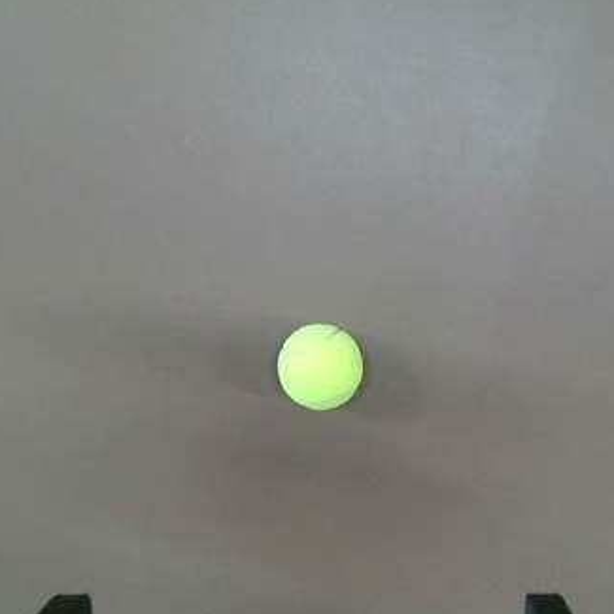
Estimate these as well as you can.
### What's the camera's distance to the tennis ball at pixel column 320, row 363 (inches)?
21.5 inches

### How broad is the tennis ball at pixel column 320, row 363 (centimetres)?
6.3 centimetres

